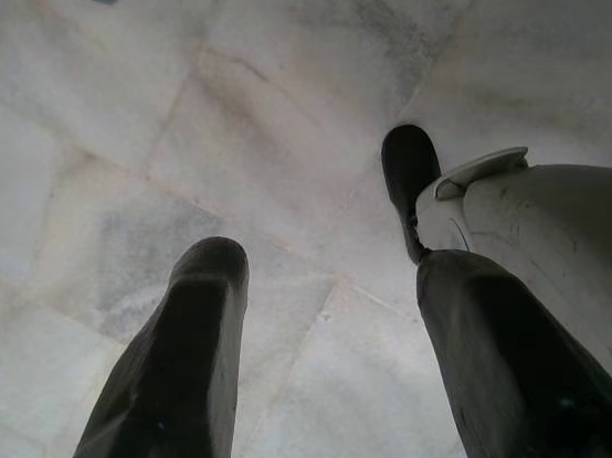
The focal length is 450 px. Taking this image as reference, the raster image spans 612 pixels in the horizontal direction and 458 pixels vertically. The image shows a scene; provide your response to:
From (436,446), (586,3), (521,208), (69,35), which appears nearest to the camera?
(521,208)

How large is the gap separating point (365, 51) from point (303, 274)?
0.318m

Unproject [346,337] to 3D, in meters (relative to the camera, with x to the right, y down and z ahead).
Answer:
(0.059, 0.158, 0.673)

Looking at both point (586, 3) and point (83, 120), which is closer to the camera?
point (586, 3)

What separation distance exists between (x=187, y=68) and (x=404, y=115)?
0.998 ft

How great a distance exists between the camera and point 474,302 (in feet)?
0.251

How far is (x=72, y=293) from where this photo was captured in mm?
700

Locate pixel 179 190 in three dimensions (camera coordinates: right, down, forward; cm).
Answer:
(-18.3, -5.7, 65.1)

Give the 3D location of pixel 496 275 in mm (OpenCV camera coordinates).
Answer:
(33, 8, 80)

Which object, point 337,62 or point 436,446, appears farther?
point 436,446

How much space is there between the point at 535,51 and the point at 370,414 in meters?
0.554

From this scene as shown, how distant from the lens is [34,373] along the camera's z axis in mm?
735

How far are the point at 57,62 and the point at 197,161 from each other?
0.246 meters

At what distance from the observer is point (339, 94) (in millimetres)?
605

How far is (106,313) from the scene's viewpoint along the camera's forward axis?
701 mm

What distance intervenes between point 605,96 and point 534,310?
637 mm

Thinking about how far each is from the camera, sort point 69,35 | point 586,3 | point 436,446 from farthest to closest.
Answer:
point 436,446, point 69,35, point 586,3

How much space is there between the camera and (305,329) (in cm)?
67.6

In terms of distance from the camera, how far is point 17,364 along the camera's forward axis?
0.736 m

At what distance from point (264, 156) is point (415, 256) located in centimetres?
25.1

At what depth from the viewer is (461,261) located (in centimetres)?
8.9

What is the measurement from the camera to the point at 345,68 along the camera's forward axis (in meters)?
0.598
